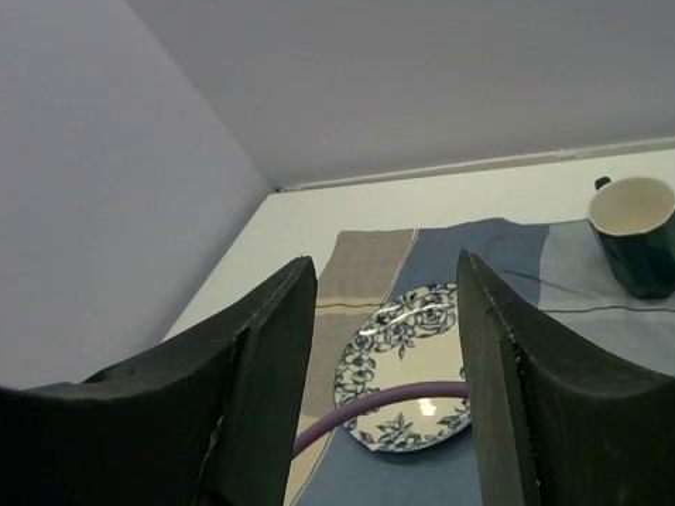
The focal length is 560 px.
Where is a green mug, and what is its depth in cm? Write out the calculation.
Location: (633, 211)
Opposite edges: (636, 177), (636, 297)
Size in the image = 297 - 177 = 120 px
Real size ~ 12.2 cm
Depth = focal length * real size / size in the image = 560 * 12.2 / 120 = 56.9 cm
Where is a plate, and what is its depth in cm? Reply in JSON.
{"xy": [407, 344], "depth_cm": 66.1}
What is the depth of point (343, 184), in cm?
103.9
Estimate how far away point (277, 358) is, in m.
0.108
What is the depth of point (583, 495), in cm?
5.7
